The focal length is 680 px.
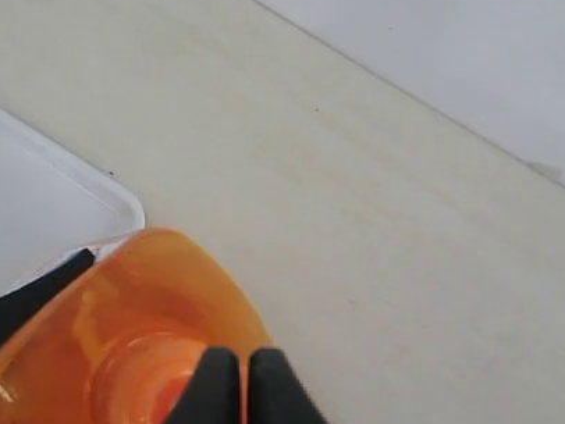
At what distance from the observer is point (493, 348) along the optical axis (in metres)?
0.395

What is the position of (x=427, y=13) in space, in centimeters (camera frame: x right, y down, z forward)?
(9.0, -12.4, 43.7)

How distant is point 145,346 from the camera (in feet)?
0.740

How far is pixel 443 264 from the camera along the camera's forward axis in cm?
41.9

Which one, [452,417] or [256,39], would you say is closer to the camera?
[452,417]

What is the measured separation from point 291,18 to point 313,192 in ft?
0.533

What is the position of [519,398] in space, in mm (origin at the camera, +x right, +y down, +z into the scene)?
(128, 101, 381)

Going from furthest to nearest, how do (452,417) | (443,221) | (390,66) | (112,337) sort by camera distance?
(390,66) → (443,221) → (452,417) → (112,337)

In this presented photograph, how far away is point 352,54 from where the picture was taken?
51.2cm

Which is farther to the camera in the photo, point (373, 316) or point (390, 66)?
point (390, 66)

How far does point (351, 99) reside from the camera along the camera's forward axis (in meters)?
0.480

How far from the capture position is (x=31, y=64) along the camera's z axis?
0.494m

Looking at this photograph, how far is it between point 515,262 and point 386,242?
0.076 metres

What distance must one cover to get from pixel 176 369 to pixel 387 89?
317 millimetres

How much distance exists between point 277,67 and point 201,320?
0.295 meters

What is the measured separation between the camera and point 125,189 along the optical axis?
1.437 ft

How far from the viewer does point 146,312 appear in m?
0.236

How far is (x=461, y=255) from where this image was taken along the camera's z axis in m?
0.422

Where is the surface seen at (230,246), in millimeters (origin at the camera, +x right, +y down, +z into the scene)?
(-33, 22, 425)

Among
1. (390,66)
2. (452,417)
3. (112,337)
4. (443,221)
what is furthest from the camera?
(390,66)

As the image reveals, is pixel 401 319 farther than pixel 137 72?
No

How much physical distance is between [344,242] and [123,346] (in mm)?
220

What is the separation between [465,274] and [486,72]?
0.129 m
